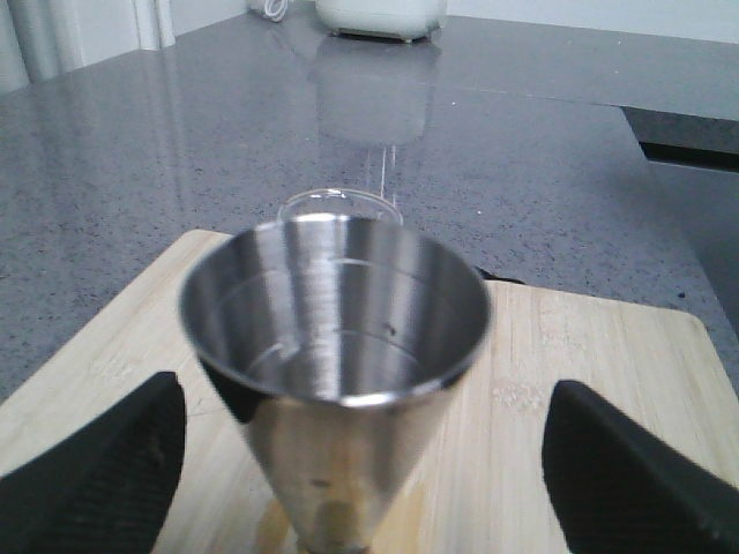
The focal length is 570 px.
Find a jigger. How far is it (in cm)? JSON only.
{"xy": [335, 328], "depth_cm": 12.0}
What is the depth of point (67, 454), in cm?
7.8
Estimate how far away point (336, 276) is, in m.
0.115
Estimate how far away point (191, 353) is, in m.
0.241
